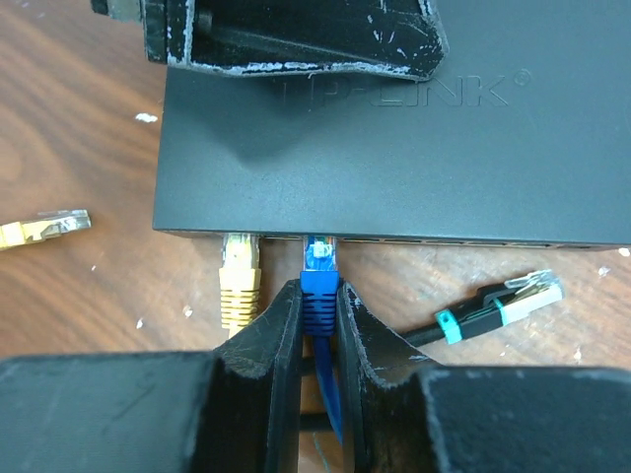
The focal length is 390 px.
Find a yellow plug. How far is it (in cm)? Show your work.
Position in the image: (240, 275)
Edge pixels: (220, 285), (259, 285)
Size in the image = 259 - 220 = 39 px
True size ~ 1.4 cm
Distance from the camera = focal length * true size / size in the image = 390 * 1.4 / 39 = 14.0 cm
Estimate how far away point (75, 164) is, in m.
0.169
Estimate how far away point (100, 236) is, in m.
0.165
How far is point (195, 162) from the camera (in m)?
0.136
